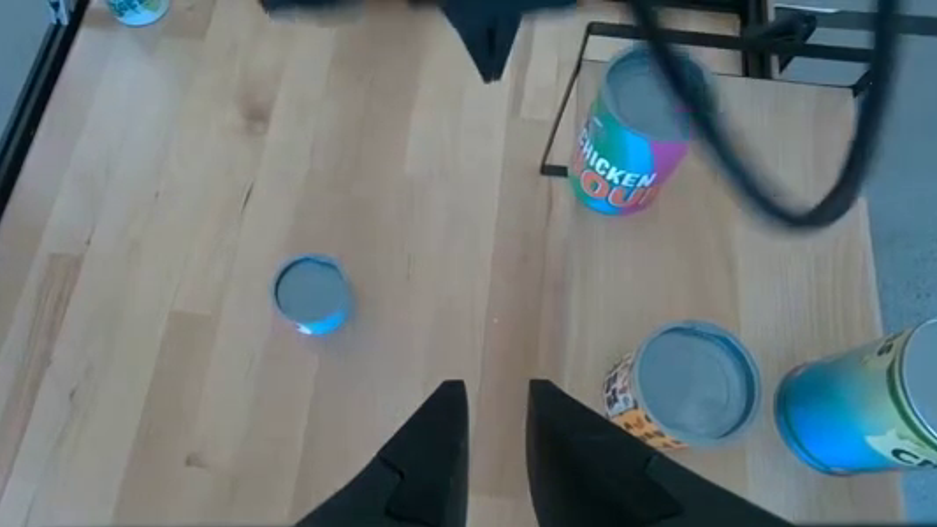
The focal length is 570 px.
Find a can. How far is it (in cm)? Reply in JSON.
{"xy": [883, 406], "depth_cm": 25.5}
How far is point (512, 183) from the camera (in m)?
0.554
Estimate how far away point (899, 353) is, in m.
0.250
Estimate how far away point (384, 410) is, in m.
0.485
